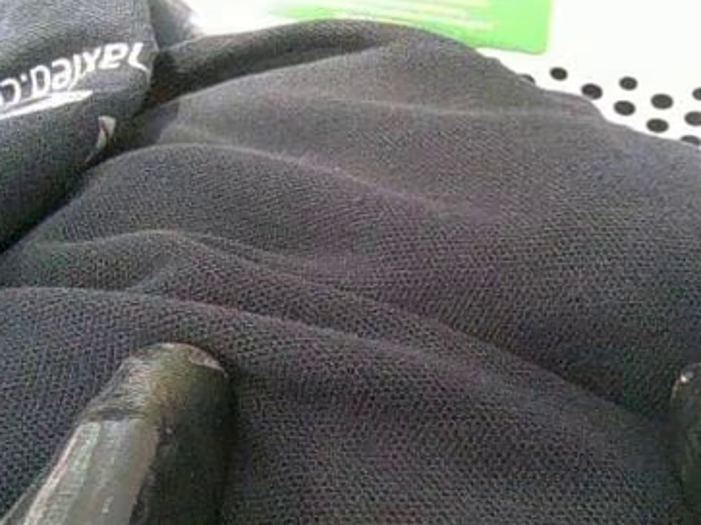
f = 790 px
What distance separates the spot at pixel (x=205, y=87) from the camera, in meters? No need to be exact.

0.17

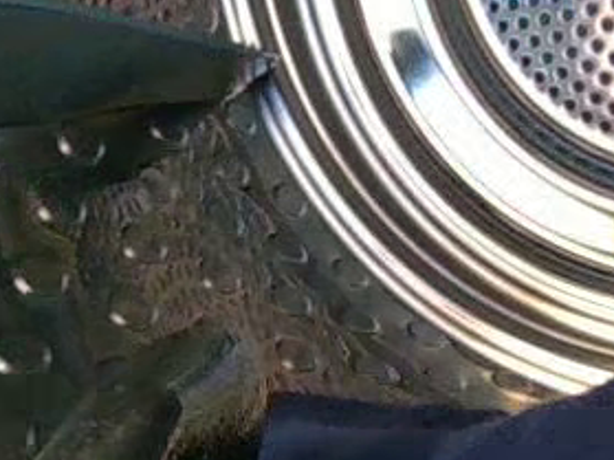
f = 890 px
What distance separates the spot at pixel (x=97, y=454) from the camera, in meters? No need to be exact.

0.07

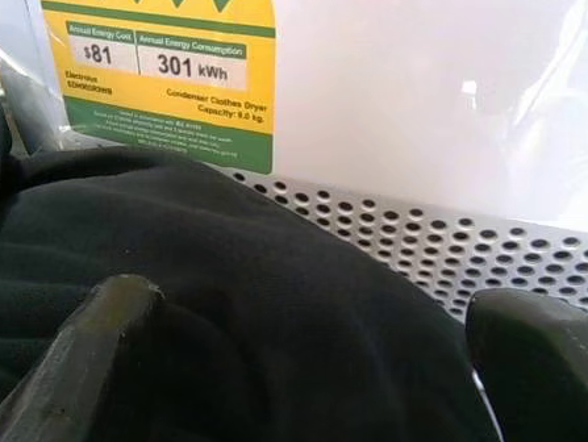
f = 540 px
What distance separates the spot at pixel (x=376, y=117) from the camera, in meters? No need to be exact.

0.15

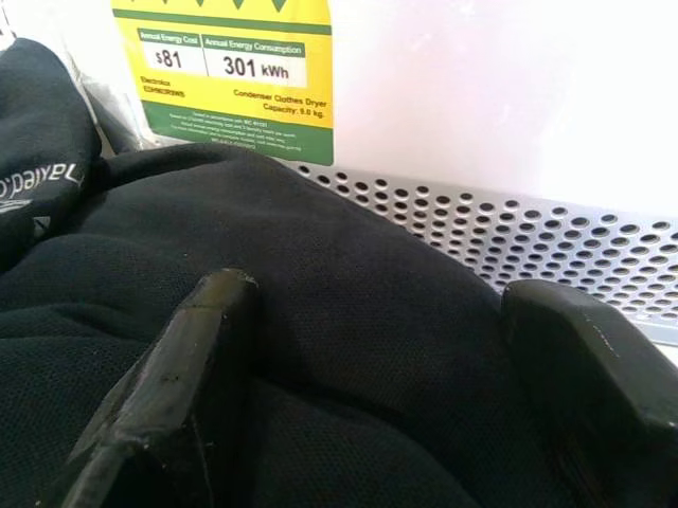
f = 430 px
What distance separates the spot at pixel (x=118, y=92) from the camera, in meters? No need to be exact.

0.16

